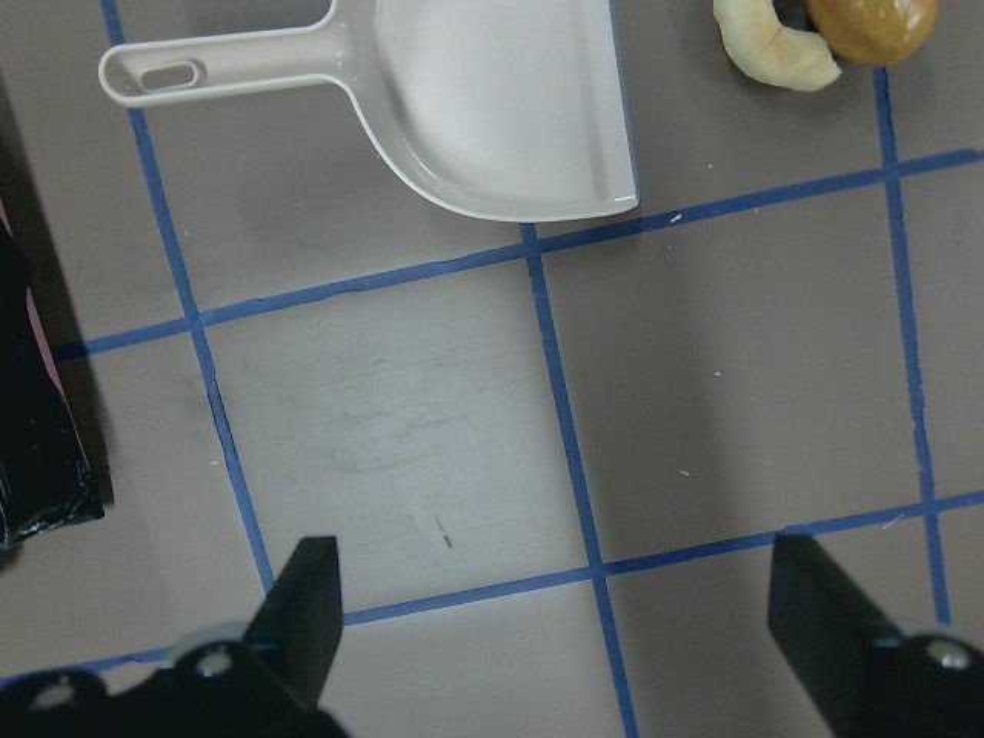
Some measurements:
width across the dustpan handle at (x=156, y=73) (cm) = 3.1
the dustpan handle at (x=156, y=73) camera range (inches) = 15.7
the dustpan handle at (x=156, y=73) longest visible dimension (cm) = 13.2
